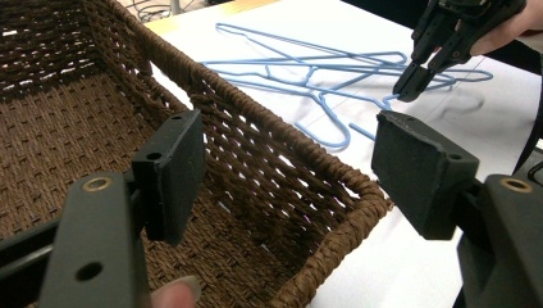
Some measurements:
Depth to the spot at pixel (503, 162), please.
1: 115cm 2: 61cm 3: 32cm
3: 32cm

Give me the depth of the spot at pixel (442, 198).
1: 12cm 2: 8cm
2: 8cm

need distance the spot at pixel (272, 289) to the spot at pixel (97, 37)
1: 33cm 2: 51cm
1: 33cm

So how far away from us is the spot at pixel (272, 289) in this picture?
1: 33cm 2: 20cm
2: 20cm

